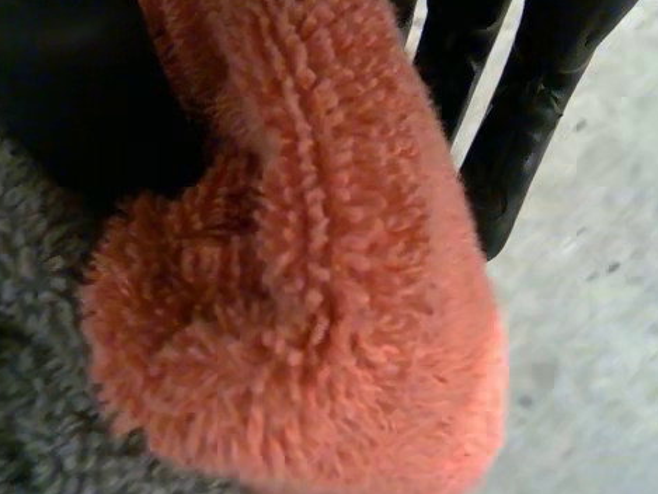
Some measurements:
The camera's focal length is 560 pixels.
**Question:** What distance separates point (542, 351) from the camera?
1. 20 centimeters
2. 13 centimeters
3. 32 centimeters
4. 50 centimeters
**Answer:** 4

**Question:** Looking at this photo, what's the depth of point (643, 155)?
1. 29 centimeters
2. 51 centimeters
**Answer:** 2

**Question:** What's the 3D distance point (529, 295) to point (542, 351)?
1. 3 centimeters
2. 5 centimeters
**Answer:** 2

